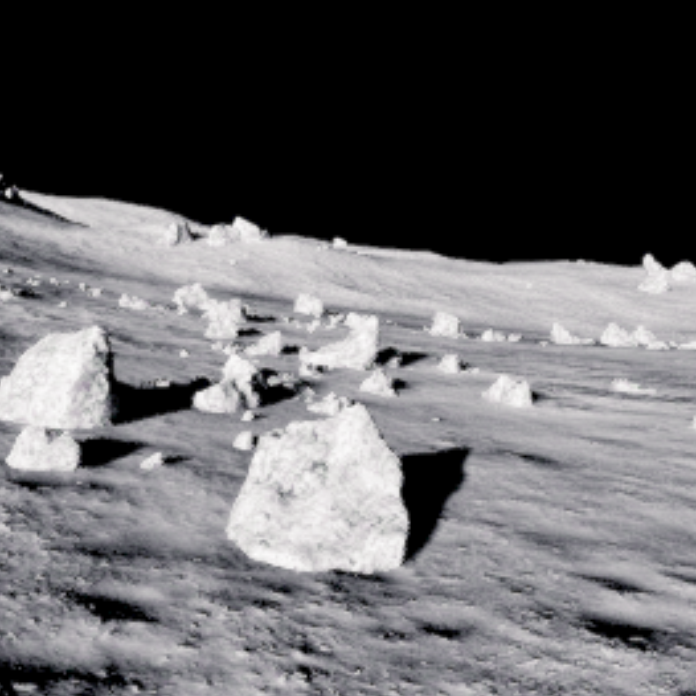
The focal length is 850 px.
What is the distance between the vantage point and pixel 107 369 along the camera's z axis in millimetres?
12334

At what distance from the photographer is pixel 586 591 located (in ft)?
24.1

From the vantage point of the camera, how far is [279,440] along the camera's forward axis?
8.51 meters

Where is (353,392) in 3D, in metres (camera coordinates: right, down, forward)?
(0.20, 0.83, 17.53)

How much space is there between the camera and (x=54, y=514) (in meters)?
8.25

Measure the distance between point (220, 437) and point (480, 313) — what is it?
6371 cm

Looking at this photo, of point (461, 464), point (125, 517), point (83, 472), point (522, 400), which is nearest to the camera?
point (125, 517)

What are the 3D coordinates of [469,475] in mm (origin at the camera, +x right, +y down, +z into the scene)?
(1641, 1601, 11224)

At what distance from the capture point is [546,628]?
652 centimetres

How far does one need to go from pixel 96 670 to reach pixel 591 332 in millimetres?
69496

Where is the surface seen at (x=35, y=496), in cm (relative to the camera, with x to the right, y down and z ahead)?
(-293, 135, 876)

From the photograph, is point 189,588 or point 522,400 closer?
point 189,588

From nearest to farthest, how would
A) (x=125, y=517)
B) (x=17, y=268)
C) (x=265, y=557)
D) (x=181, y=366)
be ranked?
1. (x=265, y=557)
2. (x=125, y=517)
3. (x=181, y=366)
4. (x=17, y=268)

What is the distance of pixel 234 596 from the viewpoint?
669 centimetres

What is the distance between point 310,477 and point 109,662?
9.81ft

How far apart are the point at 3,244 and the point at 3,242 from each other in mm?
2324

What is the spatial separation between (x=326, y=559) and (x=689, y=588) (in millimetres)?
3209

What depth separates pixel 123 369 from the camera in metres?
17.9

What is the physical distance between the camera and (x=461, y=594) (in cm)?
709

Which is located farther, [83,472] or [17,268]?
[17,268]

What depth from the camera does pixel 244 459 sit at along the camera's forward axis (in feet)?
36.5

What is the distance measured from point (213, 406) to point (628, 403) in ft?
30.6

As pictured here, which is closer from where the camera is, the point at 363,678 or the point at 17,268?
the point at 363,678
